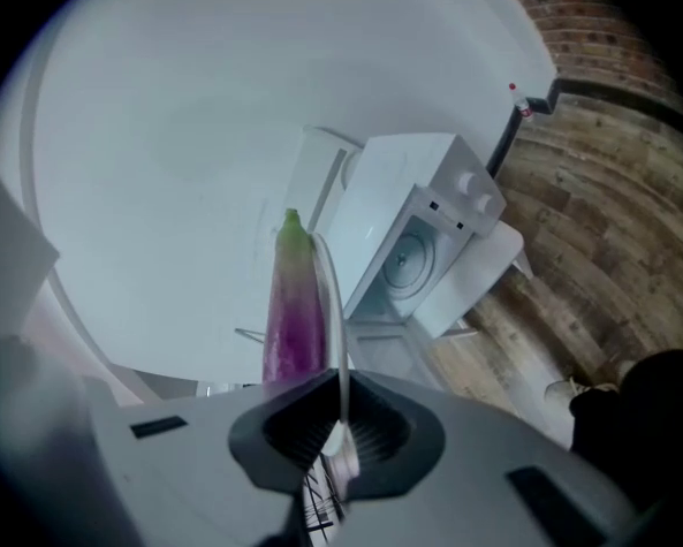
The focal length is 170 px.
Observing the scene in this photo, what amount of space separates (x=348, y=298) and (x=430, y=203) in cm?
24.0

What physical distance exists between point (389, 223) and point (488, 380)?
2.598ft

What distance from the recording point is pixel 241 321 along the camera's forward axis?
757 millimetres

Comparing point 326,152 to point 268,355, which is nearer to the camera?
point 268,355

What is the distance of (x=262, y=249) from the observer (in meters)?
0.58

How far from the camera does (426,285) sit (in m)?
0.44

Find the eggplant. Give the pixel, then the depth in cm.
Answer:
[294,319], 10.9 cm

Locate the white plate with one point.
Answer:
(333, 302)

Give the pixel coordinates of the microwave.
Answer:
(407,233)

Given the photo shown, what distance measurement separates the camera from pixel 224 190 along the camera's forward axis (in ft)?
1.42

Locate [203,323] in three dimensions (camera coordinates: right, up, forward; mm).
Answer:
(-675, -237, 701)

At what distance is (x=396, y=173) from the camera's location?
11.04 inches

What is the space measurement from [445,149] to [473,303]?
0.33 meters

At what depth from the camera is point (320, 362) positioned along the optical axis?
0.11 m

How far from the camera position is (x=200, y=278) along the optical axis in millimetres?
570

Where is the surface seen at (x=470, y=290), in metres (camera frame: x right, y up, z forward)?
(0.308, -0.040, 0.357)

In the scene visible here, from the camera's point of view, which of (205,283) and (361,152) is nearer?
(361,152)

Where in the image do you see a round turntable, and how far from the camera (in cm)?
(407, 261), 49.8 cm

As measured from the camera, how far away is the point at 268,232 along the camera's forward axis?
54.9cm

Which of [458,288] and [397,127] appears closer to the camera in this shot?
[458,288]

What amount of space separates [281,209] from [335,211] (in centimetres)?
17.1
